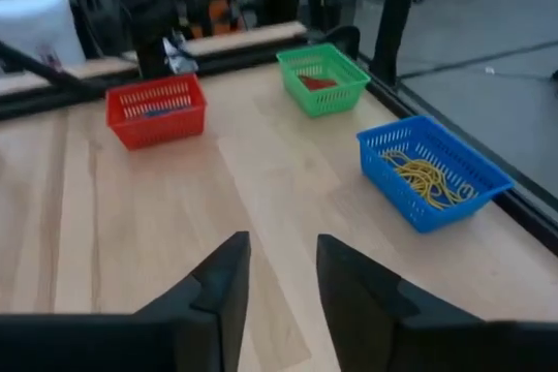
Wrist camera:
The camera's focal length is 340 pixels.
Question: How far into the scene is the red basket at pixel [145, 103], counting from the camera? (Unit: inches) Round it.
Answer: around 23 in

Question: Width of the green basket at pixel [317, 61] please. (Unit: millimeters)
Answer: around 132 mm

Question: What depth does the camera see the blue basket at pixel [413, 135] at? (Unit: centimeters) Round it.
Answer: around 47 cm

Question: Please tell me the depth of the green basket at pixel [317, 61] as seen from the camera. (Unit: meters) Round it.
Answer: around 0.64 m

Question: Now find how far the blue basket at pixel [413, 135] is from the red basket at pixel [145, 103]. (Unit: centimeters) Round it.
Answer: around 44 cm

